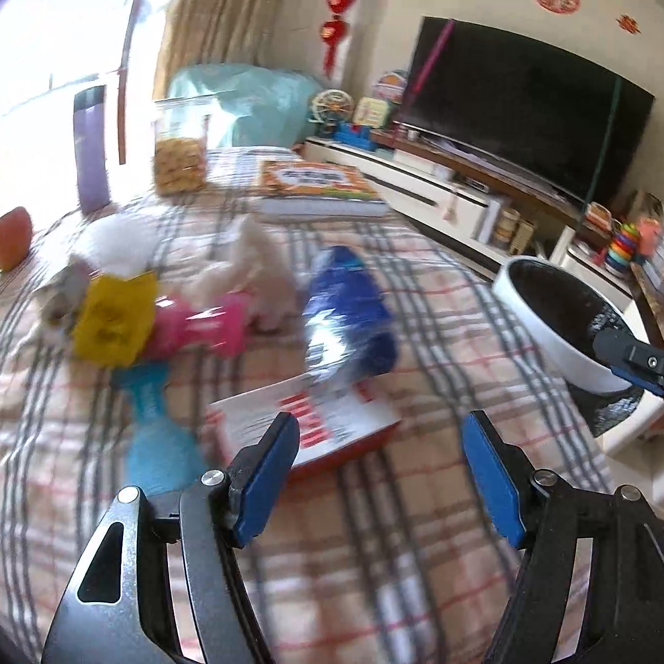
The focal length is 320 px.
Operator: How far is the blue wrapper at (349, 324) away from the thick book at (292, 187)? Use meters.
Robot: 0.297
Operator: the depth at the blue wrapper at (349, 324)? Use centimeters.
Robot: 14.3
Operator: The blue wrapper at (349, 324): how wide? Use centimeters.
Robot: 4.1
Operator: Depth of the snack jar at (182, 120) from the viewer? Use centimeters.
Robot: 29.2
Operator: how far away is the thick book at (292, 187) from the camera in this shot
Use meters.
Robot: 0.357
